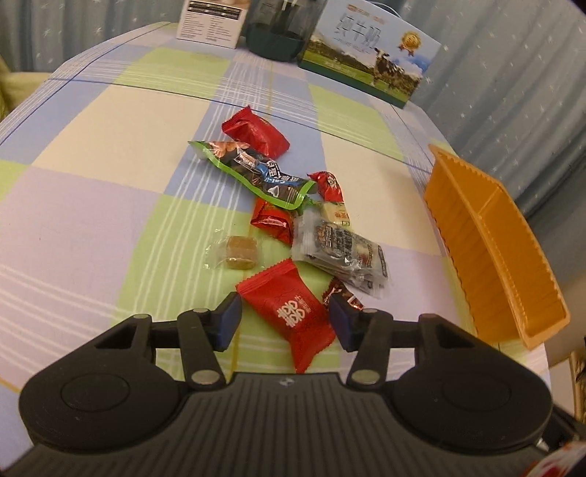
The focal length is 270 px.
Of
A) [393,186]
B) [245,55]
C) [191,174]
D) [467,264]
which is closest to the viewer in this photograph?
[191,174]

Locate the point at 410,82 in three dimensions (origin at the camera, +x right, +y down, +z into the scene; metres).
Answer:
(0.288, -0.345, 0.517)

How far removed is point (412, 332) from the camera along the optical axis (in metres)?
0.089

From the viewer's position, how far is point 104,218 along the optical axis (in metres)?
0.169

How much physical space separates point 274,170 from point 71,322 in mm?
187

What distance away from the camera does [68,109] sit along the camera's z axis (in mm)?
219

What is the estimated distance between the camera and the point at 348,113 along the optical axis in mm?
418

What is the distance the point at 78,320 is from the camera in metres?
0.123

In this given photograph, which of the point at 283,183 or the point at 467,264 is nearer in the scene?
the point at 283,183

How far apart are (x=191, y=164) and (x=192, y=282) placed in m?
0.115

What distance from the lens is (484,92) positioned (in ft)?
2.147

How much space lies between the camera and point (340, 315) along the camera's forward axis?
120 mm

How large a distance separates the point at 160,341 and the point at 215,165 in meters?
0.161

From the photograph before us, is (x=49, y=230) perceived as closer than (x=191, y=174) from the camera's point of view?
Yes

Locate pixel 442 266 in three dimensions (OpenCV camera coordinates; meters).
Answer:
(0.174, 0.039, 0.267)

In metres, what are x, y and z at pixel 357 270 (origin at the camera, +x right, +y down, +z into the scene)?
(0.053, 0.028, 0.197)

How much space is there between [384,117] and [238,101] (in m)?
0.302

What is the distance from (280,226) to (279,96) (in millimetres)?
260

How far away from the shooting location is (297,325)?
0.511 ft

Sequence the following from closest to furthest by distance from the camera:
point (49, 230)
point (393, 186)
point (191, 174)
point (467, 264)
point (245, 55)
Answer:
point (49, 230) → point (191, 174) → point (467, 264) → point (393, 186) → point (245, 55)

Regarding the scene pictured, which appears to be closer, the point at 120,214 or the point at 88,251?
the point at 88,251

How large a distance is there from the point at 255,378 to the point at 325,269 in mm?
146

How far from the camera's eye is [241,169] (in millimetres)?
216
